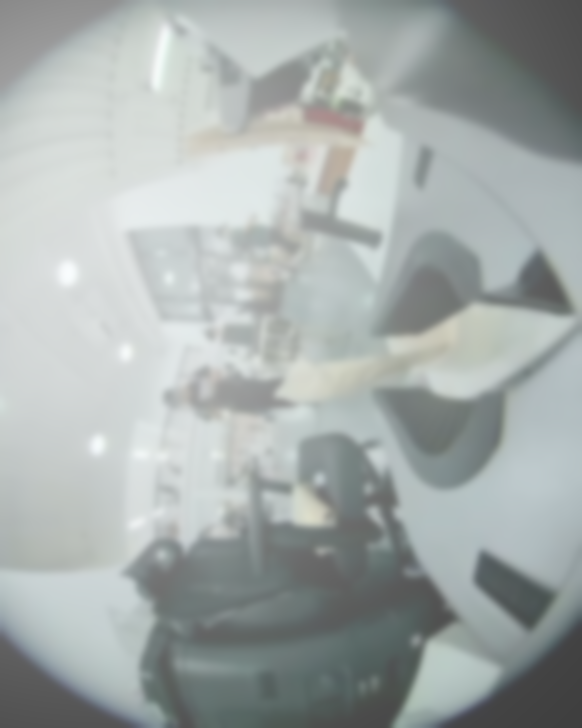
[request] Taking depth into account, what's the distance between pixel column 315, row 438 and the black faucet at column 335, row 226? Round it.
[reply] 0.7 m
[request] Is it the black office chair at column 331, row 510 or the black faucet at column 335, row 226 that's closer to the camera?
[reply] The black faucet
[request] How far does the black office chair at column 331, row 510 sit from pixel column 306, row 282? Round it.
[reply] 2.8 m
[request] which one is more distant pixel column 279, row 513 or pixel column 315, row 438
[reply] Pixel column 279, row 513
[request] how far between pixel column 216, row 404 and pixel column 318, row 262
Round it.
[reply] 2.1 m
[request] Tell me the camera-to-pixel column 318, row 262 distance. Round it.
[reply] 2.1 m
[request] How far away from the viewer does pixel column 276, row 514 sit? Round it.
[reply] 3.3 m
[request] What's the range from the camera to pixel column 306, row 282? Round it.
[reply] 2.6 m
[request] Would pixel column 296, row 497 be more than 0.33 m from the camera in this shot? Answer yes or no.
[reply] Yes
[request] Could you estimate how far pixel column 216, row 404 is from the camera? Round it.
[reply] 1.6 m
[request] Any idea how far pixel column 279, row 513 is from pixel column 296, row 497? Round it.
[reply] 3.9 m
